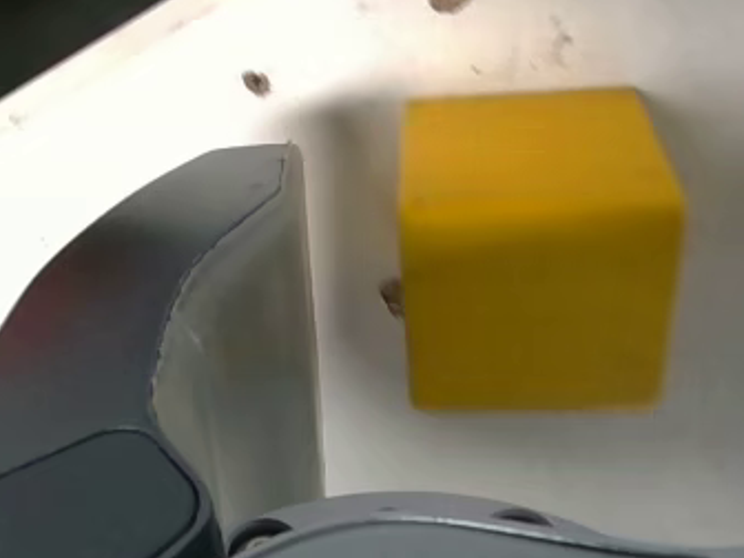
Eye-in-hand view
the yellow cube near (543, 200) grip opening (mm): 40
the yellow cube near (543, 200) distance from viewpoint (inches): 4.9
